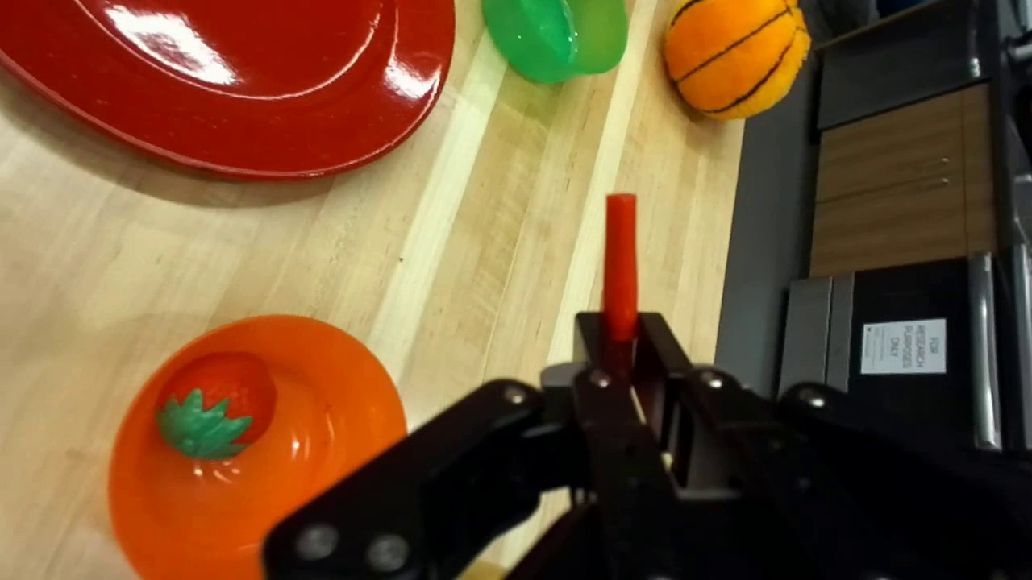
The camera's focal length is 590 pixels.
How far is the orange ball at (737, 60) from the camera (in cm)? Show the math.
Physical size ≈ 11.8 cm
Edge pixels: (663, 60), (805, 60)
Apparent size = 805 − 663 = 142 px
Depth = focal length × physical size / apparent size = 590 × 11.8 / 142 = 49.0 cm
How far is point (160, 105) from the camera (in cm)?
26.2
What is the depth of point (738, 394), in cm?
12.3
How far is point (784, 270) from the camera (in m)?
2.42
